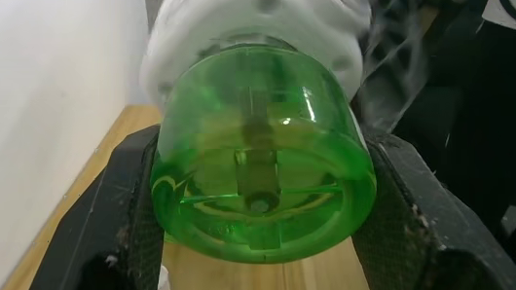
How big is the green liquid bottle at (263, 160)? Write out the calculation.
True size ≈ 4.4 cm
Opposite edges: (263, 46), (263, 262)
Apparent size = 262 − 46 = 216 px
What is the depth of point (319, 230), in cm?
7.6
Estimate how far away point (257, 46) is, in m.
0.08
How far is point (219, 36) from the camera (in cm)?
9.0
